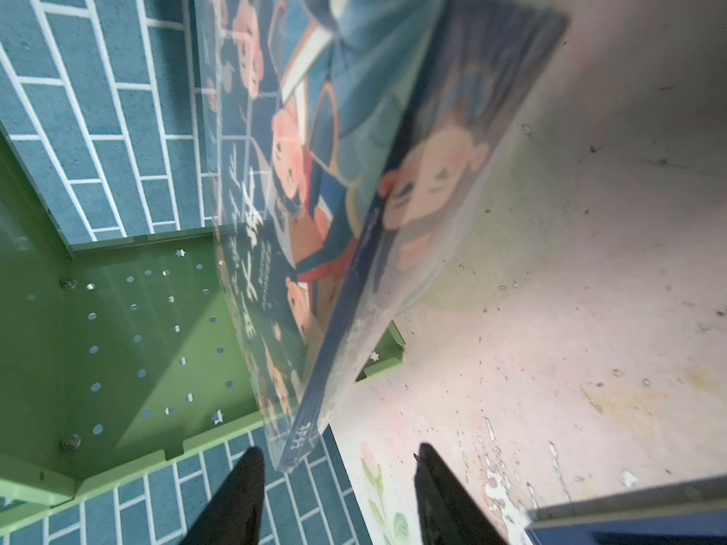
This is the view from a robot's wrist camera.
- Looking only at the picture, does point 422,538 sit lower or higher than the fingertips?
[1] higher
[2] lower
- [2]
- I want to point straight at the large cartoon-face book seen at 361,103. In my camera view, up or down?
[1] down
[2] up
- [2]
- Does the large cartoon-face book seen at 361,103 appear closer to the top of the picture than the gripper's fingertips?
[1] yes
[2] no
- [1]
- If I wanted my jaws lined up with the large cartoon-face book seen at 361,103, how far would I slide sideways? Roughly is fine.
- 6 millimetres to the right
